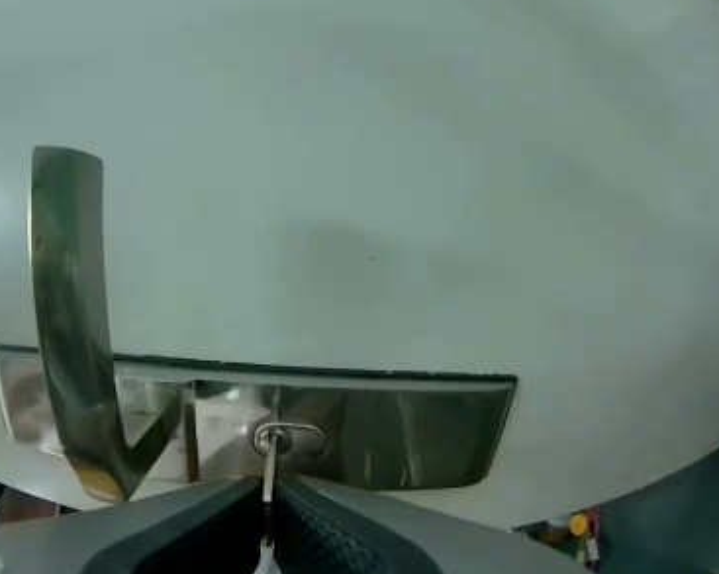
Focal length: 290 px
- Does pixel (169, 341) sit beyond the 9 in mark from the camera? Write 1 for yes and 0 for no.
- 0
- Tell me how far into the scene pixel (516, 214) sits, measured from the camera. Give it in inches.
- 6.8 in
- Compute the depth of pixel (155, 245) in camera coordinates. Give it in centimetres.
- 13.1 cm
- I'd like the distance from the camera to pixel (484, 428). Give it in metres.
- 0.178 m
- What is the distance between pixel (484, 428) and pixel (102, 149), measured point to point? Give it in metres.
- 0.283 m
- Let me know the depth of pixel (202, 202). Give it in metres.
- 0.136 m
